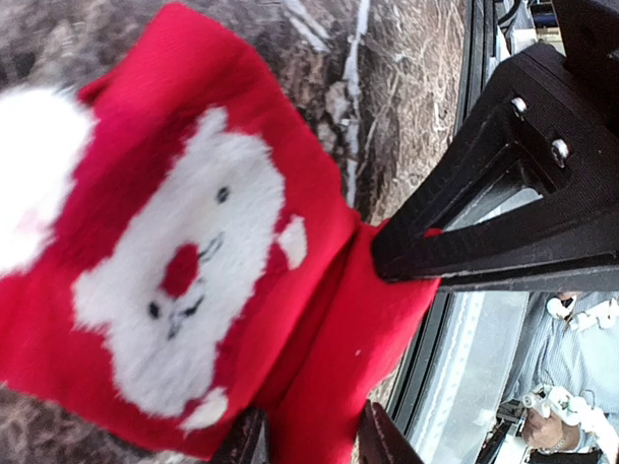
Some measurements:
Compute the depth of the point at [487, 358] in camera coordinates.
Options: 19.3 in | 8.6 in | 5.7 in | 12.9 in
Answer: 12.9 in
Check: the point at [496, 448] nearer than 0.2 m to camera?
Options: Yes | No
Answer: No
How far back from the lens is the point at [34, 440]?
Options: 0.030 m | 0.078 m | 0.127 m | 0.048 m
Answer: 0.048 m
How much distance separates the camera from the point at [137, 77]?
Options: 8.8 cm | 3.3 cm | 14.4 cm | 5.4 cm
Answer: 5.4 cm
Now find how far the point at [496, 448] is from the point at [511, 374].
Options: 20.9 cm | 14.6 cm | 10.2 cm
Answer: 20.9 cm
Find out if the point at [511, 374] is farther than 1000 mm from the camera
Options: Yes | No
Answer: No
